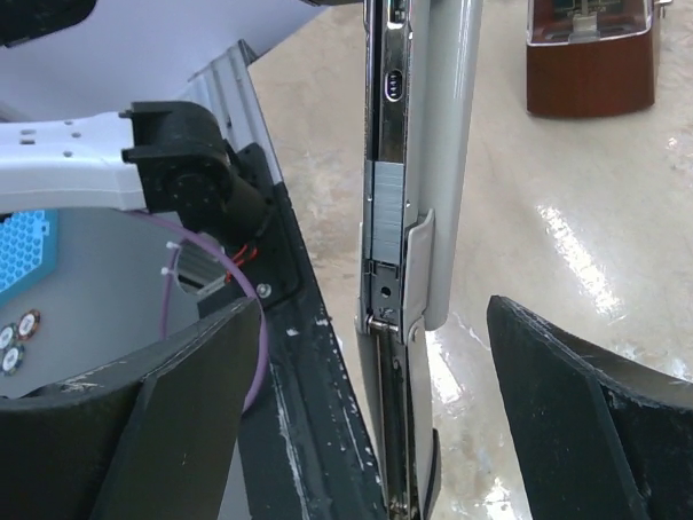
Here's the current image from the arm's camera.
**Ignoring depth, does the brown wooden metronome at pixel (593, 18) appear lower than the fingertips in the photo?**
no

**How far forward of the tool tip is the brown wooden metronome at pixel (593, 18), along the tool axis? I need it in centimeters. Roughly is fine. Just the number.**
23

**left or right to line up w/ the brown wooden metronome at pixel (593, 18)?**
right

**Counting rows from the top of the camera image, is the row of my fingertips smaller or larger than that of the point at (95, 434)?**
smaller

